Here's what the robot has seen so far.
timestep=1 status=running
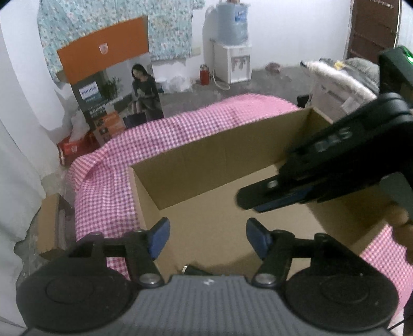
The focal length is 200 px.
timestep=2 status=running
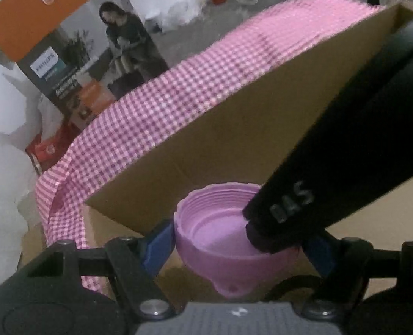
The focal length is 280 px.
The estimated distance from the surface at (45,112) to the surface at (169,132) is 124.3 cm.
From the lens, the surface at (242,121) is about 20.0 cm away.
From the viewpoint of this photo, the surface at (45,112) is 127.6 cm away.
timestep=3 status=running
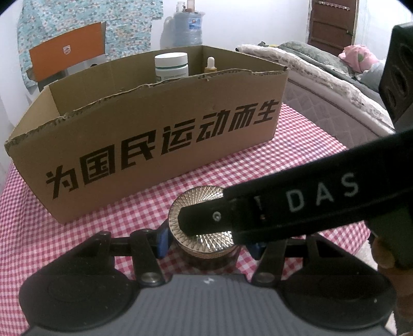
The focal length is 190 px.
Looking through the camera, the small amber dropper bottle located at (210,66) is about 27.0 cm away.
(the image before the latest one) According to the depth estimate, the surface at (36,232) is 79.1 cm from the camera.
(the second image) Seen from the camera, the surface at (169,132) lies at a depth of 34.7 cm.
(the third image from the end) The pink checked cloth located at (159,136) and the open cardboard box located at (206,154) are 17.7 cm apart.
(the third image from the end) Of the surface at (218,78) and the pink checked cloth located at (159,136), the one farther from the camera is the surface at (218,78).
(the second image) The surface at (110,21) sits 85.2 cm from the camera.
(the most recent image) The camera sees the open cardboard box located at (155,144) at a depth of 17.3 cm.
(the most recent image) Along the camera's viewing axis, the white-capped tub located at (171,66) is 24.8 cm out.
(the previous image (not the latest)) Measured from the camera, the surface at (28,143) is 118.9 cm away.
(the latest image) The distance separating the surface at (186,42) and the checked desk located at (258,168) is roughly 170.0 cm.
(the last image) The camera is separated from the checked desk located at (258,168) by 22.7 cm.
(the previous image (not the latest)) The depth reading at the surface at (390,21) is 18.5 cm.
